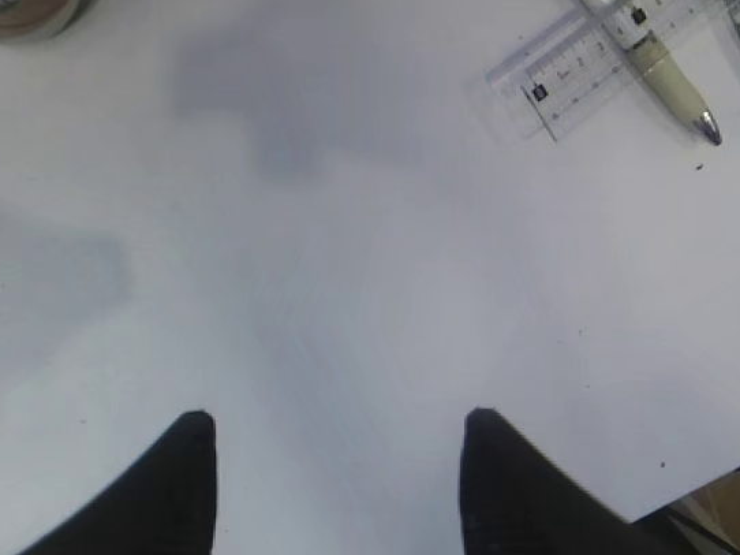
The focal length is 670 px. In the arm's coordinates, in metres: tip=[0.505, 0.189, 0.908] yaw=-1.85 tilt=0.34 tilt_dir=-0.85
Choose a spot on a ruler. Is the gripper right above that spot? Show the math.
Ruler: pixel (553, 84)
Spot straight below the gripper: (268, 335)
Gap right in the picture: about 0.111 m
Gap up in the picture: about 0.097 m
Picture right, in the arm's axes = (cos(yaw), sin(yaw)) = (cos(-1.85), sin(-1.85)) = (-0.276, -0.961)
Picture up, in the arm's axes = (-sin(yaw), cos(yaw)) = (0.961, -0.276)
Move = gap right * picture right + gap up * picture up = 0.111 * (-0.276, -0.961) + 0.097 * (0.961, -0.276) = (0.063, -0.133) m
New position = tip + move = (0.505, 0.189) + (0.063, -0.133) = (0.568, 0.056) m
Length of the move = sqrt(0.063^2 + (-0.133)^2) = 0.147 m
Lined up (within 0.02 m)? 0.147 >= 0.02, so no
